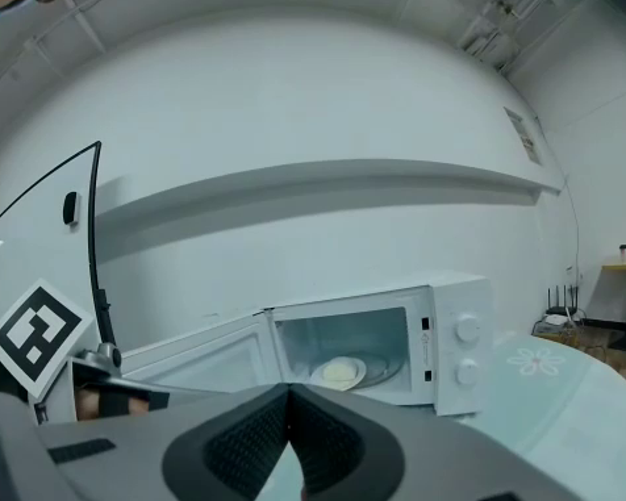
Q: Which lies at a shorter distance from the camera: the point at (104, 316) or the point at (151, 301)?
A: The point at (104, 316).
Q: In this picture, how far from the camera is the point at (318, 109) (inches)?
A: 32.1 inches.
Q: Going by depth from the camera, is the point at (224, 132) the nearer one relative to the point at (410, 196)? (Y/N)
A: Y.
Q: Judging by depth only, is the point at (116, 275) nearer to the viewer than the point at (249, 406)? (Y/N)
A: N.
Q: Judging from the image, how far is the point at (249, 406) from the point at (410, 196) (inches)?
A: 46.0 inches.
